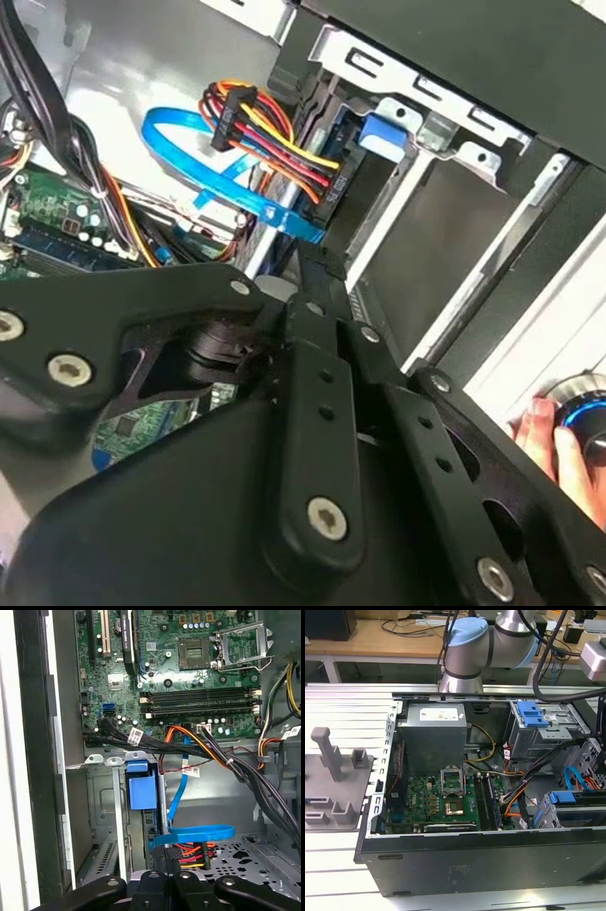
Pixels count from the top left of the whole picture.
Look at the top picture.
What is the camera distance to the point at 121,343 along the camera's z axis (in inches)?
3.12

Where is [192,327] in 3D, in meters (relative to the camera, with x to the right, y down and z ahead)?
(-0.023, 0.005, 0.105)

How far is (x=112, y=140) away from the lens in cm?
32.7

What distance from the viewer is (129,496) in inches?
2.37

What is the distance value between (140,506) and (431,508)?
41 millimetres

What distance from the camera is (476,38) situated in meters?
0.156

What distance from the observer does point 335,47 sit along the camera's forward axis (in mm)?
158

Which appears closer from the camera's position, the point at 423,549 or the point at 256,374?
the point at 423,549

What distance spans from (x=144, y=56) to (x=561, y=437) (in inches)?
16.58

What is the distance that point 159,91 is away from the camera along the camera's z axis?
31.4cm

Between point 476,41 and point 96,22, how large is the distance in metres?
0.240

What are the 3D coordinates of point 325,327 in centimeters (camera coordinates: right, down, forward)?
(0.5, 0.6, 11.8)

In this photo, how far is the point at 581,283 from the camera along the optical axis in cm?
40.7

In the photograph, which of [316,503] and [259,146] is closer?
[316,503]

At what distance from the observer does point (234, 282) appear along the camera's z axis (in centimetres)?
11.4

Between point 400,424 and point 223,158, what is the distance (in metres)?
0.283

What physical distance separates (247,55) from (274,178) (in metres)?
0.106

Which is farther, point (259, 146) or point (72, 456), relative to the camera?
point (259, 146)

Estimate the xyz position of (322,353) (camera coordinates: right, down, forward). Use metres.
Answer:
(0.004, 0.010, 0.097)

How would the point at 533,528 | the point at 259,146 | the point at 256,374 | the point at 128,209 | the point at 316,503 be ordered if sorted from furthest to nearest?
the point at 128,209 → the point at 259,146 → the point at 256,374 → the point at 533,528 → the point at 316,503

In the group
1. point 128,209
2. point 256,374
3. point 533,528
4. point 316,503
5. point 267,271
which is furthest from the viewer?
point 128,209

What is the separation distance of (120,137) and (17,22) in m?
0.144

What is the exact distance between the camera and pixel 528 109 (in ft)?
0.548
